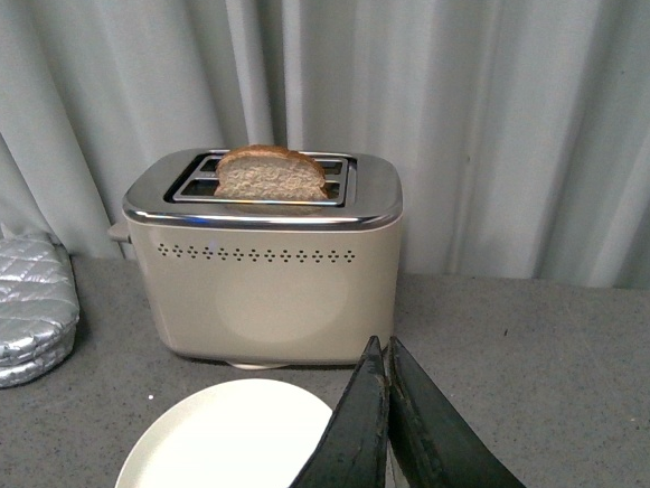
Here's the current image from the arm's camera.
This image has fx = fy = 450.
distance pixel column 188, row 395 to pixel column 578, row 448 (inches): 14.3
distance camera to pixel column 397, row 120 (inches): 20.9
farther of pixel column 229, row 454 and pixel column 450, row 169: pixel column 450, row 169
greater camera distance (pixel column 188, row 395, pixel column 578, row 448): pixel column 188, row 395
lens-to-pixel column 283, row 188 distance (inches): 15.0
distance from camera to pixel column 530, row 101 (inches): 19.2
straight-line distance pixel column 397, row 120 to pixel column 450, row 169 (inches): 3.8
